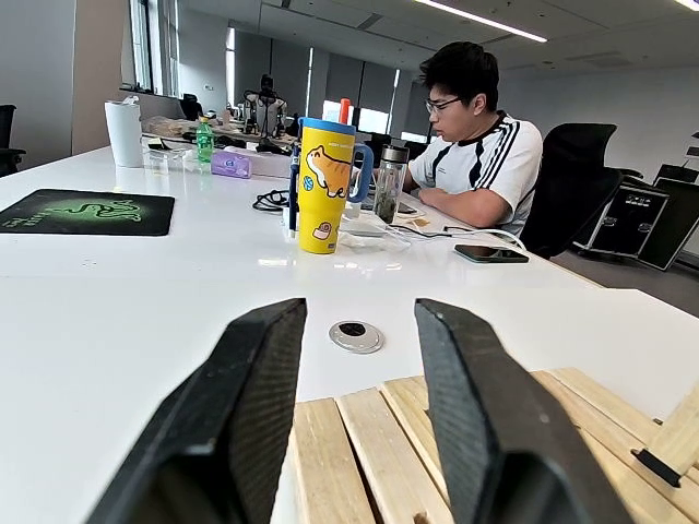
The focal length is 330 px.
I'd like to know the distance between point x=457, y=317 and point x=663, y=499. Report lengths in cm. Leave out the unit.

23.4

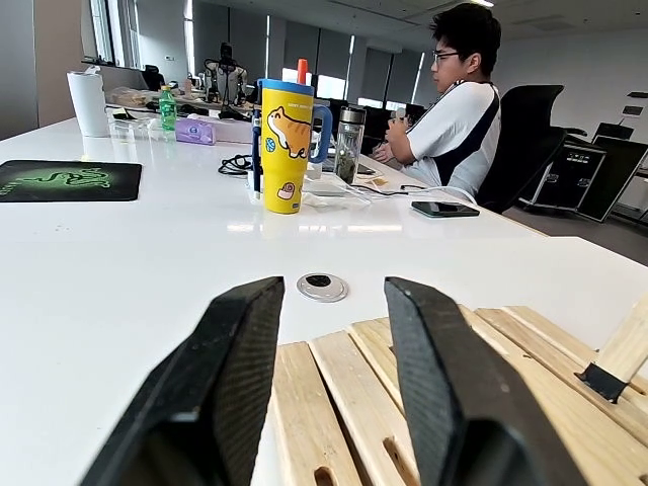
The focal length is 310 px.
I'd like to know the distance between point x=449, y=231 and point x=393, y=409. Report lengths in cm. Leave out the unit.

46.2

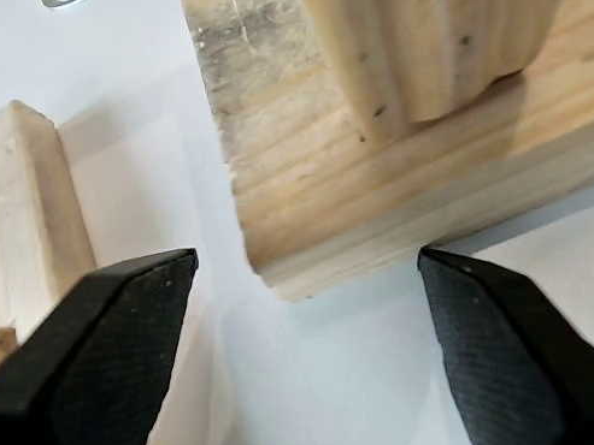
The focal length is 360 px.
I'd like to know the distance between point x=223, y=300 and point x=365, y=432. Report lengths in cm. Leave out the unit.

5.2

